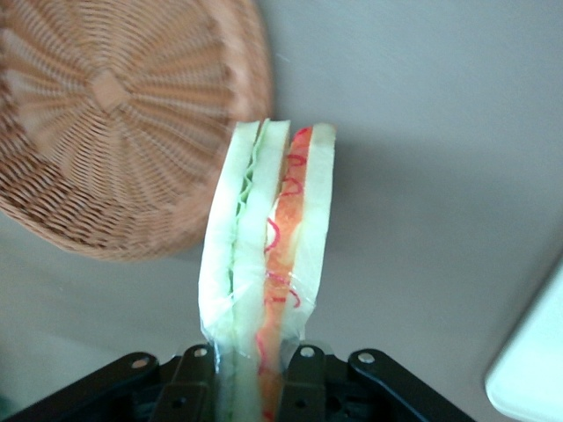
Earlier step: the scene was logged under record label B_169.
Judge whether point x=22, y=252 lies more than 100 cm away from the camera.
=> No.
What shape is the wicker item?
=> Round
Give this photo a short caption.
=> Gripper at a wrapped sandwich near a basket
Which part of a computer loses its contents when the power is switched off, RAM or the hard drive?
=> RAM
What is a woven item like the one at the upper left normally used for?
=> Holding or serving food or other items
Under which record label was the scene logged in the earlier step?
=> B_169
